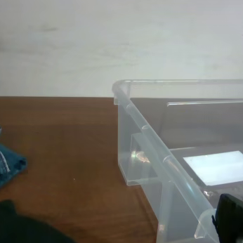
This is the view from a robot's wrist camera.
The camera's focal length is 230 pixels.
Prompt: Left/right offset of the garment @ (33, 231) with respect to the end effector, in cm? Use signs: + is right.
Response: -8

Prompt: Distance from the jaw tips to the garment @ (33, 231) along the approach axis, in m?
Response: 0.11

